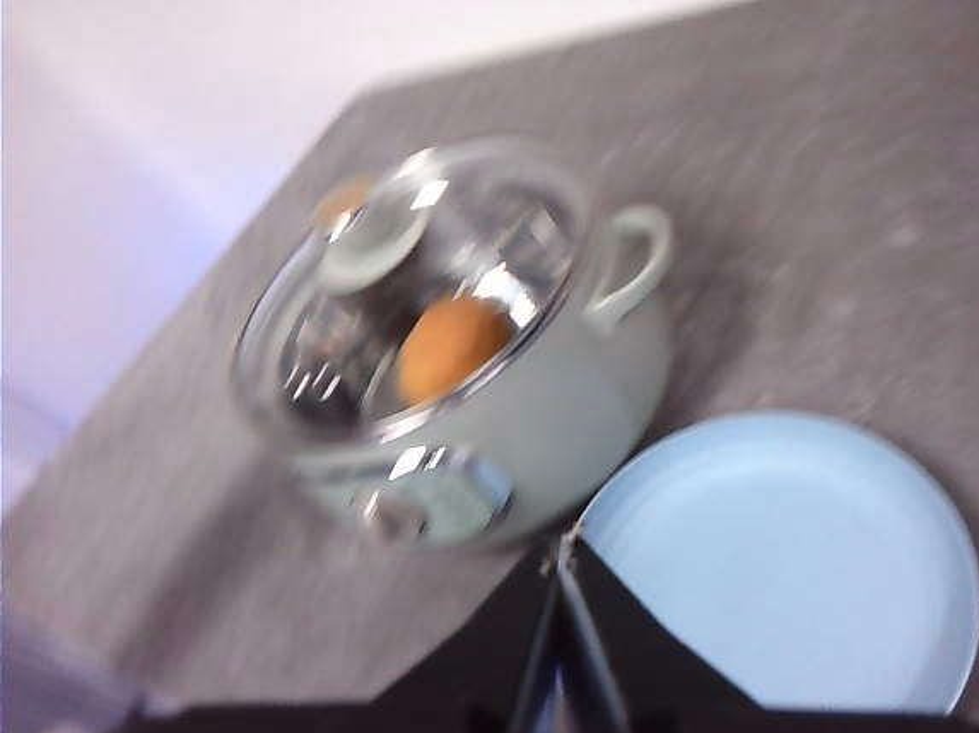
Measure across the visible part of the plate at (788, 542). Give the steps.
Actual size: about 18.6 cm
Edge pixels: (659, 442), (964, 682)
Apparent size = sqrt((964 - 659)^2 + (682 - 442)^2) = 388 px
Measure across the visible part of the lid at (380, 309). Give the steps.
Actual size: about 22.7 cm
Edge pixels: (251, 411), (562, 167)
Apparent size = sqrt((562 - 251)^2 + (411 - 167)^2) = 395 px
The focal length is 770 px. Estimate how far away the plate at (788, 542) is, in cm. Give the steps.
Distance from the camera = focal length * actual size / apparent size = 770 * 18.6 / 388 = 36.9 cm
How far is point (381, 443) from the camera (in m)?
0.37
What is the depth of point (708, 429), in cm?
42.9
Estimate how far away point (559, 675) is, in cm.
11.9
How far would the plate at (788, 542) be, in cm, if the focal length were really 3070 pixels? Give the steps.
Distance from the camera = focal length * actual size / apparent size = 3070 * 18.6 / 388 = 147.2 cm
